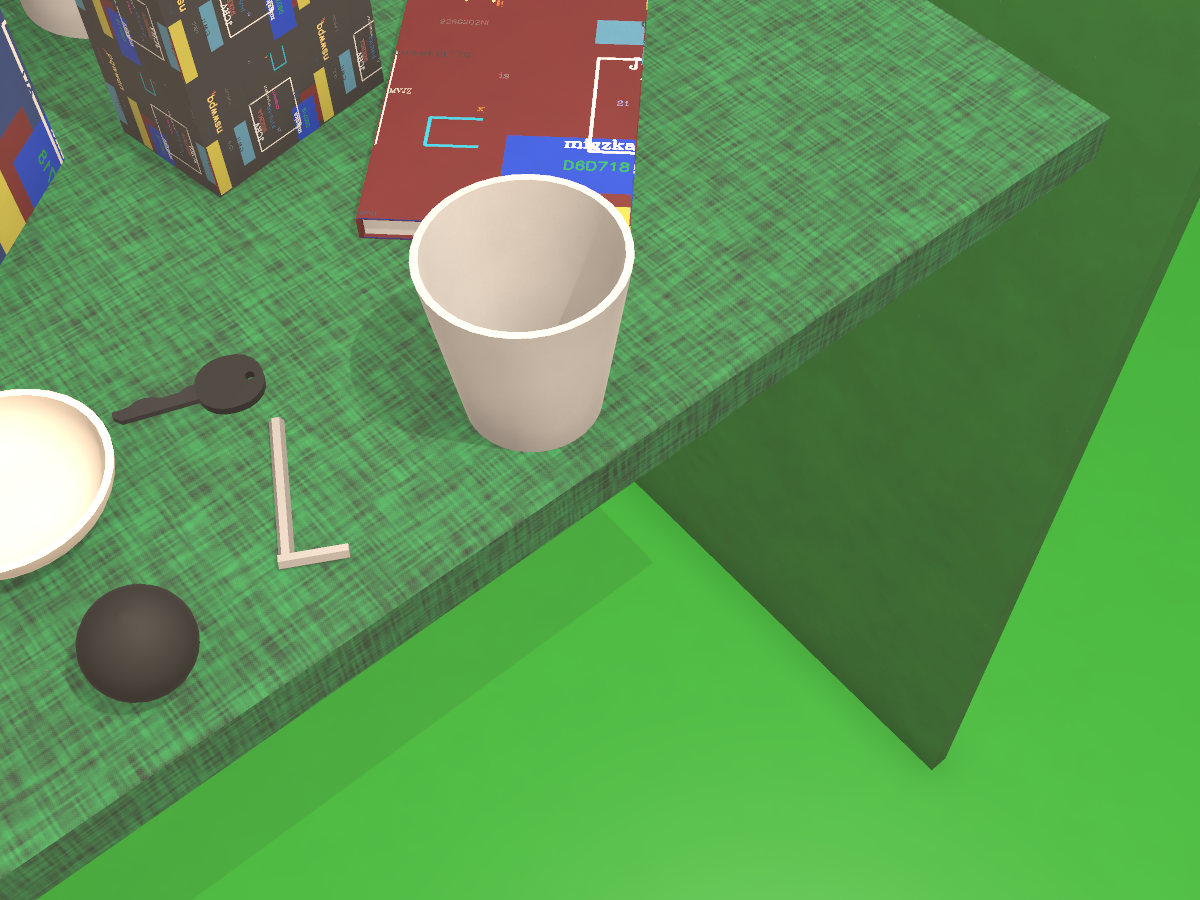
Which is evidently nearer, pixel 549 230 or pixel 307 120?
pixel 549 230

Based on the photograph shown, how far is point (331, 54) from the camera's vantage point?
0.63m

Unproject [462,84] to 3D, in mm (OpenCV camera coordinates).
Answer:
(-64, -169, 652)

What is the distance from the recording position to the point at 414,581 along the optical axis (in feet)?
1.68

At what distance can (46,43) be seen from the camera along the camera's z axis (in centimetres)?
69.3

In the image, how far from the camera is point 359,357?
57.4 cm

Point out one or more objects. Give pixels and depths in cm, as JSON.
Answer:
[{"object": "cup", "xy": [525, 284], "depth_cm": 55.1}, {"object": "ball", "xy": [137, 643], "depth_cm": 45.7}]

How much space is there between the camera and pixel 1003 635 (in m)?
1.49

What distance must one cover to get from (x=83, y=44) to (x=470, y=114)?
20.7 cm

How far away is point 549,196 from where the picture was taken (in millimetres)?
520

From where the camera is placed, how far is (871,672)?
1391mm

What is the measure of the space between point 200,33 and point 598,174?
0.17m

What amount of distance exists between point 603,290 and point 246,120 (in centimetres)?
19.5

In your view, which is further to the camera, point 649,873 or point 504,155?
point 649,873

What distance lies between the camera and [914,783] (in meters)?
1.40

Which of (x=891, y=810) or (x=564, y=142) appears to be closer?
(x=564, y=142)

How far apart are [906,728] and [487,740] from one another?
1.373ft

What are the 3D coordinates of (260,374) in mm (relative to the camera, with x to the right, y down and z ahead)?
(-136, -30, 564)
